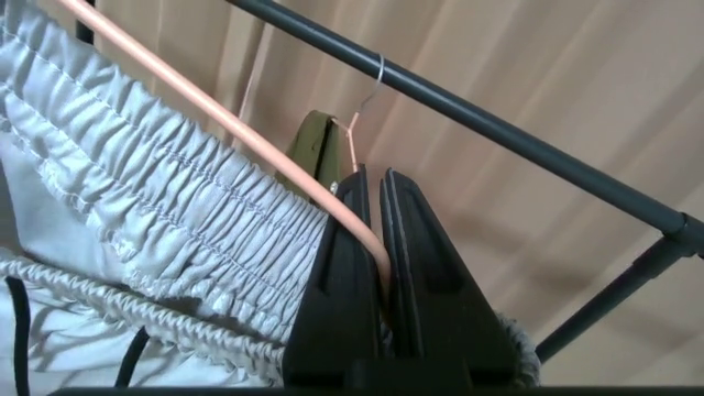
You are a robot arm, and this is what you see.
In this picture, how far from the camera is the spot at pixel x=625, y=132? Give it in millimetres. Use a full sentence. The spot at pixel x=625, y=132 lies at roughly 472 mm from the camera.
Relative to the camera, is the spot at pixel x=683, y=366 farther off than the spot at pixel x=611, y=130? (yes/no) yes
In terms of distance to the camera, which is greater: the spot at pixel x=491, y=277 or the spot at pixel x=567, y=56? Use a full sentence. Between the spot at pixel x=491, y=277 and the spot at pixel x=567, y=56, the greater distance from the camera belongs to the spot at pixel x=491, y=277.
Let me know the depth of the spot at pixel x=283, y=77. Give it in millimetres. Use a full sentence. The estimated depth of the spot at pixel x=283, y=77 from the camera is 578 mm.
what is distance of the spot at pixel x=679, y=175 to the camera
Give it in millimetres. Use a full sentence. Seen from the camera, the spot at pixel x=679, y=175 lies at a depth of 488 mm.
